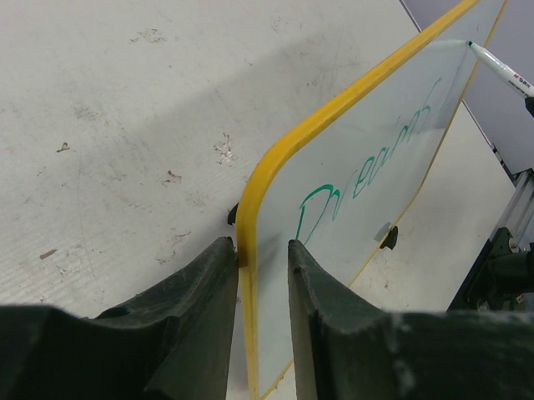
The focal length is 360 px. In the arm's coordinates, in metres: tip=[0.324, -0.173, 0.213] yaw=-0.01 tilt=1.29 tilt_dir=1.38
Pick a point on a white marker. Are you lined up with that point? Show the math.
White marker: pixel (504, 71)
Spot straight below the gripper: (260, 245)
Offset right in the image ≈ 0.197 m
Offset up in the image ≈ 0.157 m
Image right, in the arm's axes = (cos(yaw), sin(yaw)) = (cos(-0.01), sin(-0.01)) = (1.000, -0.010)
Image up, in the arm's axes = (-sin(yaw), cos(yaw)) = (0.010, 1.000)
Move = offset right * image right + offset up * image up = 0.197 * (1.000, -0.010) + 0.157 * (0.010, 1.000) = (0.199, 0.155) m
Goal = tip + move = (0.324, -0.173) + (0.199, 0.155) = (0.523, -0.018) m
Length of the move = sqrt(0.199^2 + 0.155^2) = 0.252 m
Lined up (within 0.02 m)? 0.252 >= 0.02, so no
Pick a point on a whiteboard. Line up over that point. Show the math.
Whiteboard: pixel (337, 179)
Spot straight below the gripper: (260, 245)
Offset right in the image ≈ 0.045 m
Offset up in the image ≈ 0.040 m
Image right, in the arm's axes = (cos(yaw), sin(yaw)) = (cos(-0.01), sin(-0.01)) = (1.000, -0.010)
Image up, in the arm's axes = (-sin(yaw), cos(yaw)) = (0.010, 1.000)
Move = offset right * image right + offset up * image up = 0.045 * (1.000, -0.010) + 0.040 * (0.010, 1.000) = (0.045, 0.040) m
Goal = tip + move = (0.324, -0.173) + (0.045, 0.040) = (0.369, -0.133) m
Length of the move = sqrt(0.045^2 + 0.040^2) = 0.060 m
Lined up to begin with (within 0.02 m)? 0.060 >= 0.02, so no
